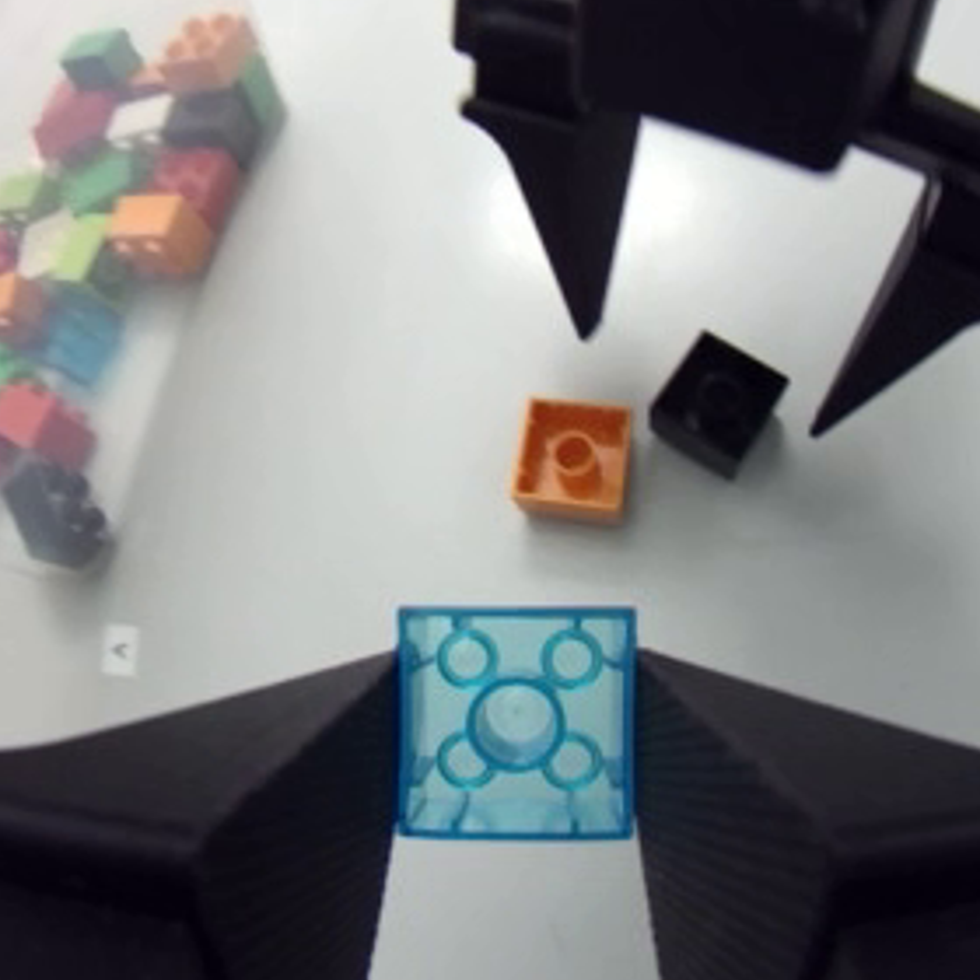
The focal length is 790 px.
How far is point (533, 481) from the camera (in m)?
0.238
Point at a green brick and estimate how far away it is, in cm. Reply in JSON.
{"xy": [99, 57], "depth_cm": 20.0}
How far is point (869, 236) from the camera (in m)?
0.261
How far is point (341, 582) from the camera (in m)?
0.251
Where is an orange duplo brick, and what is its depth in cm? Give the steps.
Pixel: (572, 460)
Opposite edges: (518, 456), (626, 466)
Span in the image = √((626 - 518)² + (466 - 456)²) = 108 px
Real span ≈ 3.3 cm
Depth = focal length · real span / span in the image = 790 · 3.3 / 108 = 24.1 cm
